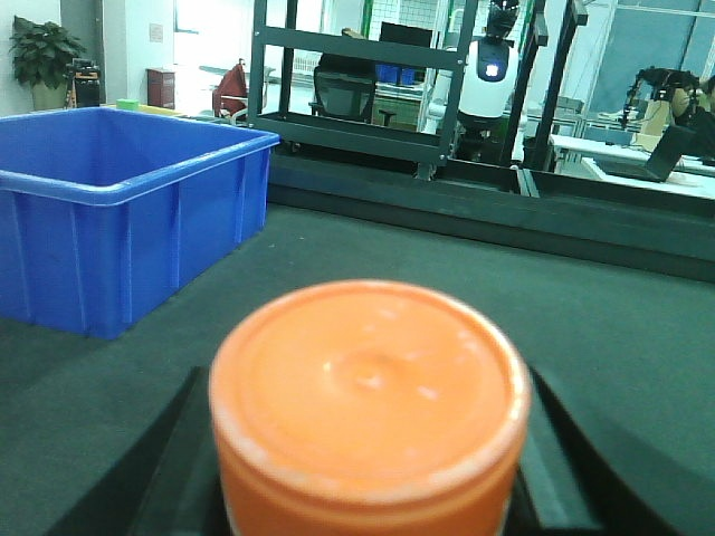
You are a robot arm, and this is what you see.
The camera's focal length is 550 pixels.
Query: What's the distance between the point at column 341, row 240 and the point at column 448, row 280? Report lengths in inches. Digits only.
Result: 8.6
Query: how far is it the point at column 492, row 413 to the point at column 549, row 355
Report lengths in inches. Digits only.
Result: 25.5
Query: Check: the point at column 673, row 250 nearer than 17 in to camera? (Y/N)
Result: N
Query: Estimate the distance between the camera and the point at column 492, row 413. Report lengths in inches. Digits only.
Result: 3.1
